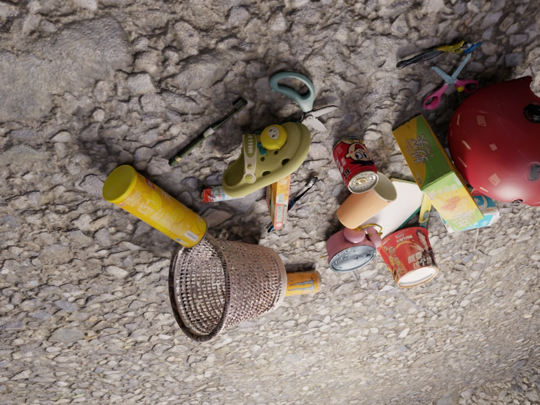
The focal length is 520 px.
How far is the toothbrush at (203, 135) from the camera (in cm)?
88.3
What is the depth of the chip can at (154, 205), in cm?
95.6
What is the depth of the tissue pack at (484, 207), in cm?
120.0
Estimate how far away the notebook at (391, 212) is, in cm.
120.8
